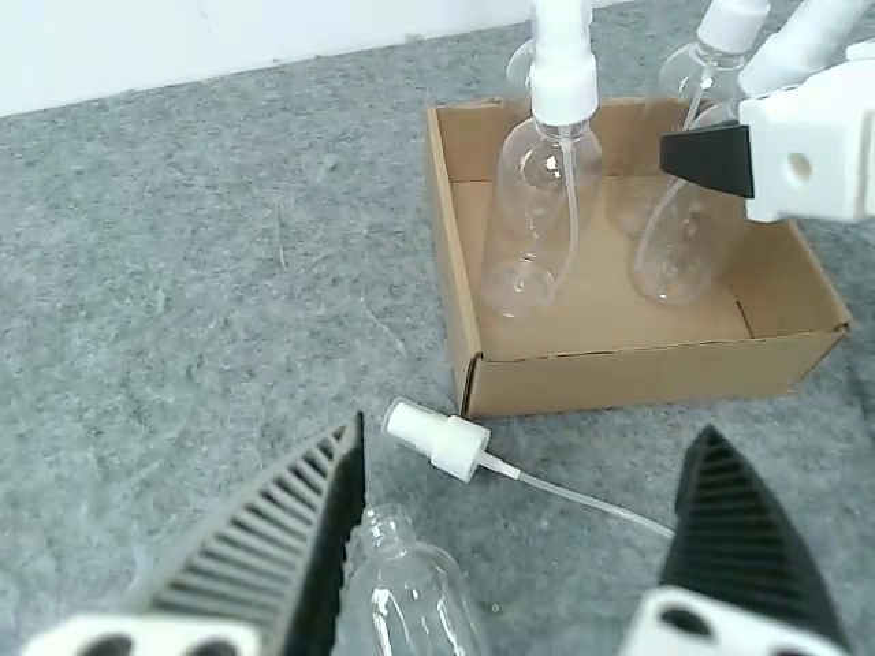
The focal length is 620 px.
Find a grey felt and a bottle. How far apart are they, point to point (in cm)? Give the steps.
Grey felt: pixel (174, 347), depth ≈ 28.9 cm
Bottle: pixel (548, 176), depth ≈ 23.4 cm
Difference in the image plane ≈ 17.8 cm
Depth difference = 28.9 - 23.4 = 5.5 cm
Distance = √(difference in the image plane² + depth difference²) = √(17.8² + 5.5²) = 18.6 cm
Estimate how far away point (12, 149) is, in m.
0.368
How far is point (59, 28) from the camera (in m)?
0.365
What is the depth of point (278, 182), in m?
0.357
